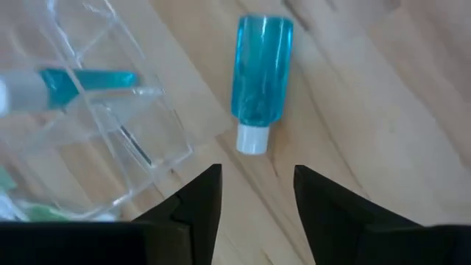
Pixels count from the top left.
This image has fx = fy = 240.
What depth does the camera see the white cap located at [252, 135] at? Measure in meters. 0.163 m
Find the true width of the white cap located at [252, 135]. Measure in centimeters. 2.1 cm
